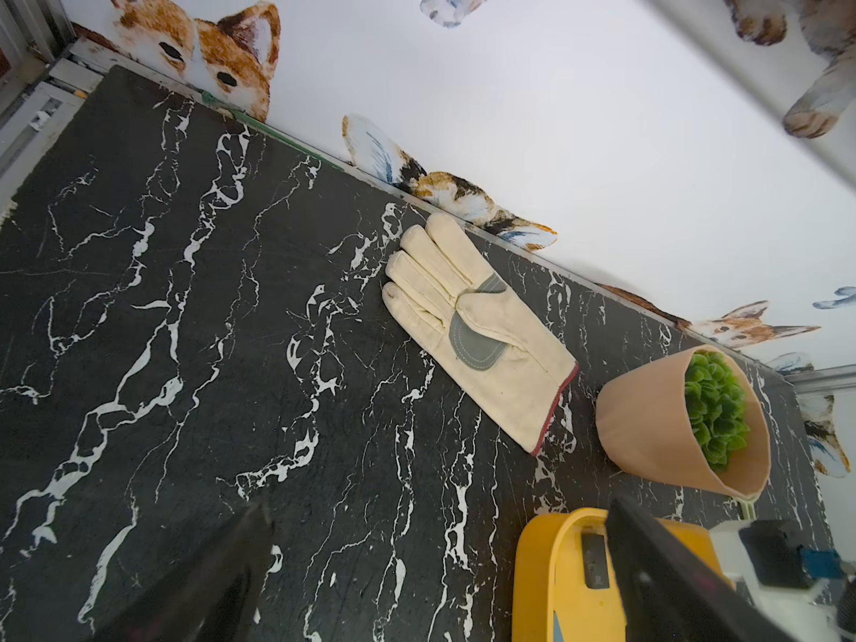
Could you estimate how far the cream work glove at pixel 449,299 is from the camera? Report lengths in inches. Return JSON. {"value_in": 15.1}
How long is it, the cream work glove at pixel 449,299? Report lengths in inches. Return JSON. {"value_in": 9.7}
